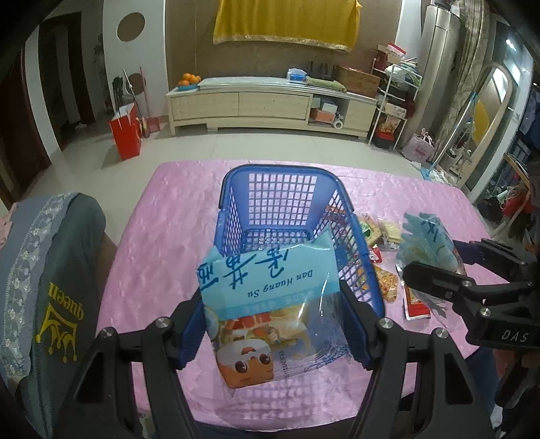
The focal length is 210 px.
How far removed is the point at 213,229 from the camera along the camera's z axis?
35.2cm

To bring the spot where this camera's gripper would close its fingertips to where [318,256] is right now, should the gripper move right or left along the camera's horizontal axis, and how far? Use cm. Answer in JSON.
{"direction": "right", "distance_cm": 2.3}

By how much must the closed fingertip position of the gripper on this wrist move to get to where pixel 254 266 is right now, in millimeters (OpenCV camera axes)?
(-8, -16, -36)

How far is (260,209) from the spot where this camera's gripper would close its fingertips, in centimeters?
21.0

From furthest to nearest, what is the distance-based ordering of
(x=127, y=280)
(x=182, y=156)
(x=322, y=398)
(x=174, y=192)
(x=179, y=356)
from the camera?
(x=182, y=156), (x=174, y=192), (x=127, y=280), (x=322, y=398), (x=179, y=356)

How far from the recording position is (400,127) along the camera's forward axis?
144.1 cm

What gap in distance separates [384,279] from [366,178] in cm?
29.3

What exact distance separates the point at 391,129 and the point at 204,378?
1.967 metres

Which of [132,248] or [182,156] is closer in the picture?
[132,248]

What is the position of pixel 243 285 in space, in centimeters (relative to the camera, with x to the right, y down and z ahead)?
(-1.4, 2.7, 9.3)

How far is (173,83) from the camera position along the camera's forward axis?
1333mm

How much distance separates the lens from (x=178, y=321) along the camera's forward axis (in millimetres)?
75

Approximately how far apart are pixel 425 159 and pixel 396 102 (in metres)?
0.603

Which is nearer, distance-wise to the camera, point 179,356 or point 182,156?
point 179,356

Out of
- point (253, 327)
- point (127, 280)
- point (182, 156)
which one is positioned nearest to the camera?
point (253, 327)

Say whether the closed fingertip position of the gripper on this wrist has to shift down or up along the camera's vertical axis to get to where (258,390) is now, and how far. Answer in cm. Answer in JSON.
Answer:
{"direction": "down", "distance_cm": 17.0}

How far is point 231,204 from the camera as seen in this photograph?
0.274 meters

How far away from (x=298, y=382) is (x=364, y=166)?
56.55 inches

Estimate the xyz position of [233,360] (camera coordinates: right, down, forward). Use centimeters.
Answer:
(-1.8, 6.2, 8.0)

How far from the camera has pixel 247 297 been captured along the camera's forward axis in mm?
91

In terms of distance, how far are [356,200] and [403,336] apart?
41.3 cm

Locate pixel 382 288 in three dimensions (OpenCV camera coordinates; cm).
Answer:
(18.2, 10.3, 30.0)

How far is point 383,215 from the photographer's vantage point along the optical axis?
16.42 inches

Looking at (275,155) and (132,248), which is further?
(275,155)

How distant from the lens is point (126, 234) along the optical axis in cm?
32.2

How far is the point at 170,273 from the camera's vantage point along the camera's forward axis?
289 millimetres

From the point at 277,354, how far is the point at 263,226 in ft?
0.914
